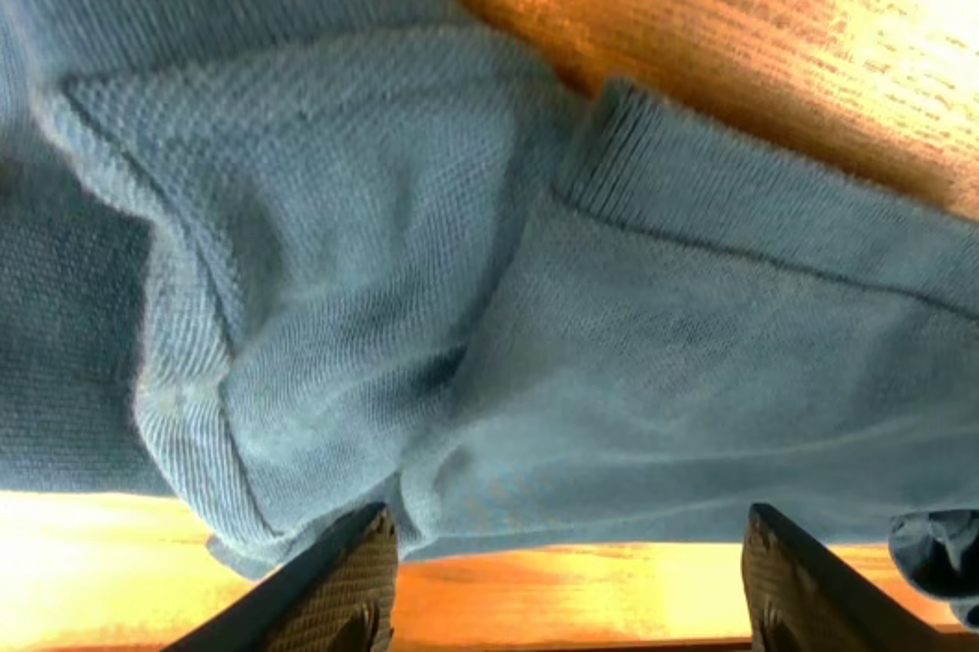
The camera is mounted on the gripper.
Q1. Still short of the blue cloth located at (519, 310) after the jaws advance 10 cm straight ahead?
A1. no

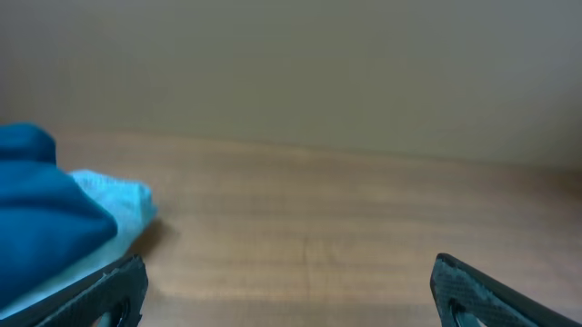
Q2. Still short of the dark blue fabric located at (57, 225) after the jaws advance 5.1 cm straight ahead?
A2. yes

